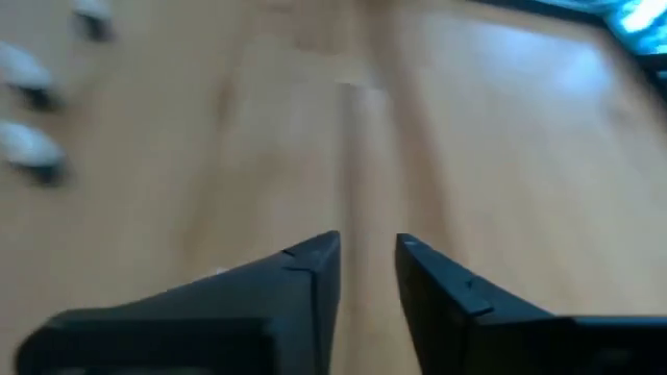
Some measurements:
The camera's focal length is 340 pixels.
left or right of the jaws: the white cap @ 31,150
Left
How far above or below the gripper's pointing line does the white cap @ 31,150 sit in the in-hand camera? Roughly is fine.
Up 10 mm
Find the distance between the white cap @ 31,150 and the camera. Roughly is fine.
Roughly 186 mm
